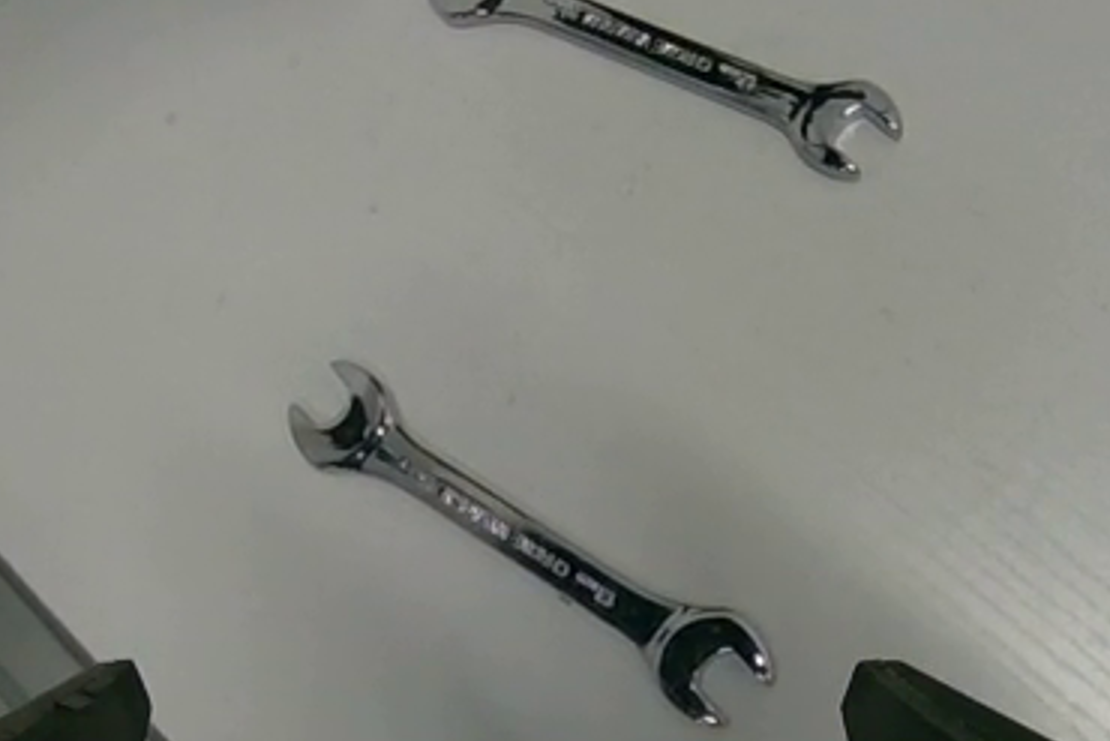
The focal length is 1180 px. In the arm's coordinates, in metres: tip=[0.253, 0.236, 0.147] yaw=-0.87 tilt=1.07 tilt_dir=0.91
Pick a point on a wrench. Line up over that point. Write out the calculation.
Wrench: pixel (682, 634)
Going straight down, the gripper lands at: (725, 709)
Gap right in the picture: about -0.009 m
Gap up in the picture: about 0.018 m
Picture right, in the arm's axes = (cos(yaw), sin(yaw)) = (cos(-0.87), sin(-0.87)) = (0.645, -0.764)
Picture up, in the arm's axes = (-sin(yaw), cos(yaw)) = (0.764, 0.645)
Move = gap right * picture right + gap up * picture up = -0.009 * (0.645, -0.764) + 0.018 * (0.764, 0.645) = (0.008, 0.018) m
Target = tip + move = (0.253, 0.236) + (0.008, 0.018) = (0.261, 0.254) m
Distance to move = sqrt(0.008^2 + 0.018^2) = 0.01970 m
Lined up to begin with (within 0.02 m)? 0.01970 < 0.02, so yes
